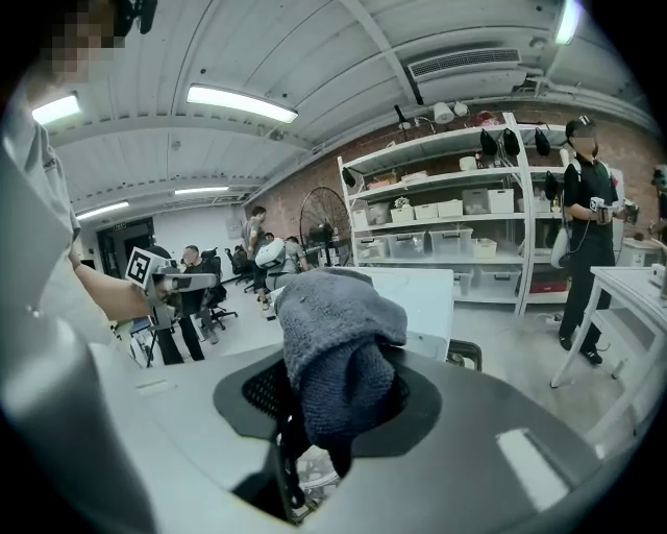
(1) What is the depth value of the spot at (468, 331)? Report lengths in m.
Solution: about 1.18 meters
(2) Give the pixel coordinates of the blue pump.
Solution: can't see any blue pump
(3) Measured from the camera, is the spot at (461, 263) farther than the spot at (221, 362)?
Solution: yes
